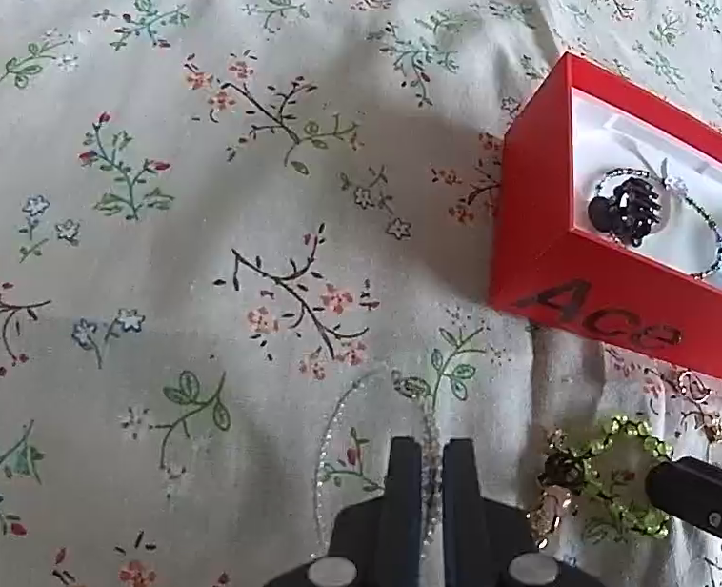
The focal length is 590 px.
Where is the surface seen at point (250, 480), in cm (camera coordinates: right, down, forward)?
(-3.5, 5.6, 17.1)

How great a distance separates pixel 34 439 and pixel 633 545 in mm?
209

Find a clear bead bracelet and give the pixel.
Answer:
(340, 416)

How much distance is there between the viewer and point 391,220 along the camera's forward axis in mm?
225

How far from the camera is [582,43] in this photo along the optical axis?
0.325 metres

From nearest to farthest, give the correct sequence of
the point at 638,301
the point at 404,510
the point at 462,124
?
the point at 404,510 → the point at 638,301 → the point at 462,124

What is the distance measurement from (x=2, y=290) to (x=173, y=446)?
0.255 feet

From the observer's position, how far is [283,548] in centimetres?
16.4

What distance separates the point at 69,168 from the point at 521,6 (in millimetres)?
288

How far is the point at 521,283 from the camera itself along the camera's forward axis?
0.656ft

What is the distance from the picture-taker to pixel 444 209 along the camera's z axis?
236 millimetres

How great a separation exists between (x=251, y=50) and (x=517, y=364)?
17.6 cm

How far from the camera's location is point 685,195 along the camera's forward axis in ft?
0.739

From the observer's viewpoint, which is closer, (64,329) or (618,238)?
(64,329)

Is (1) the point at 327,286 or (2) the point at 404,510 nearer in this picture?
(2) the point at 404,510

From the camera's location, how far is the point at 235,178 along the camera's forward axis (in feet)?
0.693

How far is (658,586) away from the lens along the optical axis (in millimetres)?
178

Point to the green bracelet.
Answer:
(619, 428)

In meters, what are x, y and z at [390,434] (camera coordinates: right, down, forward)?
(0.009, 0.046, 0.189)
